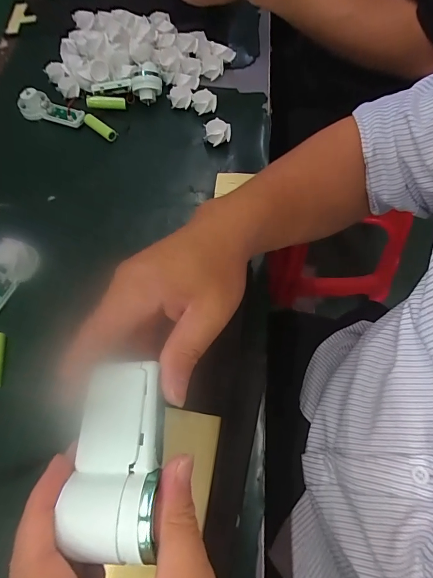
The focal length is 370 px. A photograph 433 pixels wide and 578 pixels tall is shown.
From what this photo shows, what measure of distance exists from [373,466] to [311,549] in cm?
16.2

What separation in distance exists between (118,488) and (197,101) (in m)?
0.445

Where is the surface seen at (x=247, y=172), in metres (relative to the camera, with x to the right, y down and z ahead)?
(0.035, -0.133, 0.422)

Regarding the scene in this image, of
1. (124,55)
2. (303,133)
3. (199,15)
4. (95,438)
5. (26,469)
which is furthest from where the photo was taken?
(303,133)

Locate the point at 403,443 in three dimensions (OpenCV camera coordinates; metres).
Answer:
(0.133, 0.111, 0.264)

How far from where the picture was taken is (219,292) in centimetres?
22.2

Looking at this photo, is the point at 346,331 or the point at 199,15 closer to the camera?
the point at 346,331

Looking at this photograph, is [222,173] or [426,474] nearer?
[426,474]

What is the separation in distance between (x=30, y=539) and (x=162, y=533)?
56 mm

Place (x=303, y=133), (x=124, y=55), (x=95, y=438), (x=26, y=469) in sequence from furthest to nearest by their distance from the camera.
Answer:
(x=303, y=133) → (x=124, y=55) → (x=26, y=469) → (x=95, y=438)

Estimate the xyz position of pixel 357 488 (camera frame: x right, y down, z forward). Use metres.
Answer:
(0.106, 0.150, 0.278)

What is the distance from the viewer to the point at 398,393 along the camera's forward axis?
27.5 centimetres

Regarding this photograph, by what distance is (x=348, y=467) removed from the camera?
0.943 ft

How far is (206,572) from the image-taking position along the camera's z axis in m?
0.166

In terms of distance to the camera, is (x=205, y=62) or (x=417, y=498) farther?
(x=205, y=62)

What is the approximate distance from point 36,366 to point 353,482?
0.294m

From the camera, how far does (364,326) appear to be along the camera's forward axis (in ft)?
1.582

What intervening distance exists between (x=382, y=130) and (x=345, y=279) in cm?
75.6

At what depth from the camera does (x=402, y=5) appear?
43.1 cm

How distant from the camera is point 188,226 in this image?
0.242 m

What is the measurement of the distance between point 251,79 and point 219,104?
0.219ft

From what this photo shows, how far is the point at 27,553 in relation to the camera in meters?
0.152

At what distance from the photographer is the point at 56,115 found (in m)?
0.481
